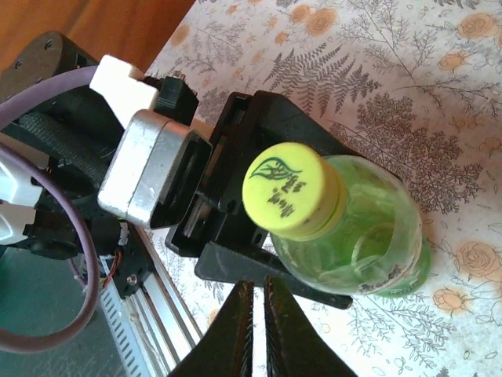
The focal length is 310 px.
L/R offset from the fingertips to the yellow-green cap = right 1 cm
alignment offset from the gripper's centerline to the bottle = right 3 cm, up 1 cm
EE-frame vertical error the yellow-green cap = up 3 cm
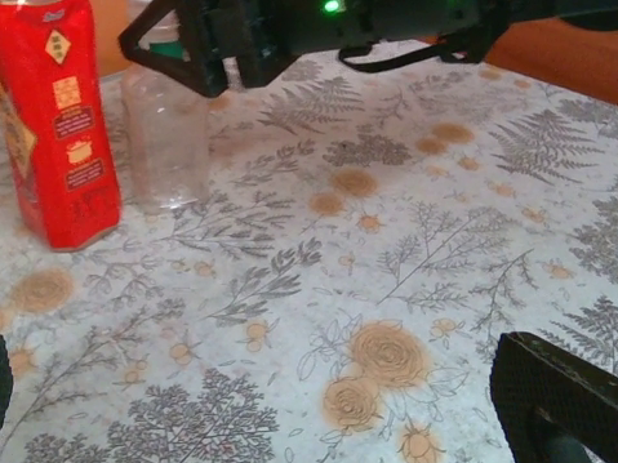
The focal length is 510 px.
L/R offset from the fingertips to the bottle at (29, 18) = left 12 cm
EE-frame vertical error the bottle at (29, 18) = up 3 cm
